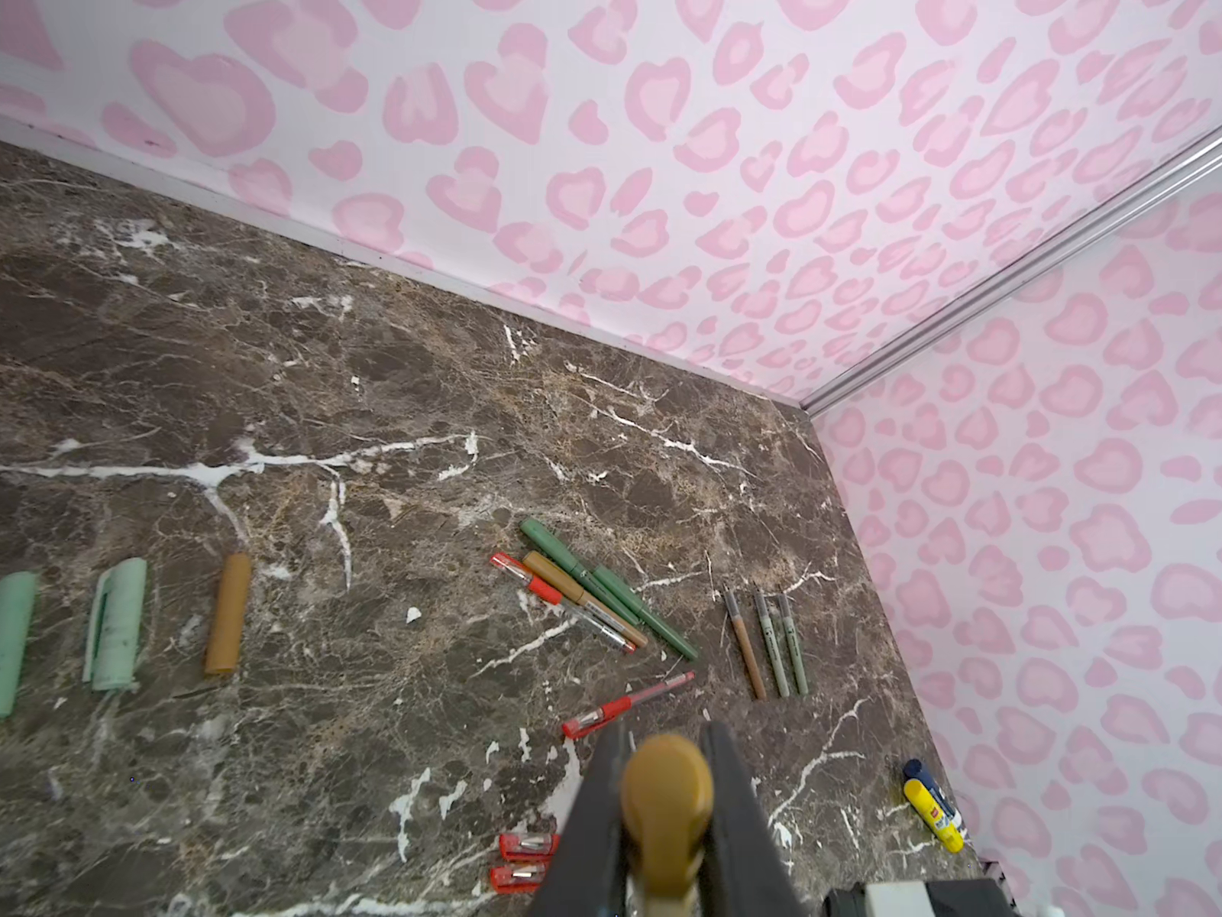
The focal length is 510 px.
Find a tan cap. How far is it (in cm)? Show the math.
Location: (666, 795)
Endpoints: (622, 816), (709, 816)
Size in the image = 709 − 622 = 87 px
True size ≈ 1.2 cm
Distance from the camera = focal length × true size / size in the image = 510 × 1.2 / 87 = 7.0 cm
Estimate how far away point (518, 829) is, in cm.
34.0
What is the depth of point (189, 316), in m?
0.337
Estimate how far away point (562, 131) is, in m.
0.437
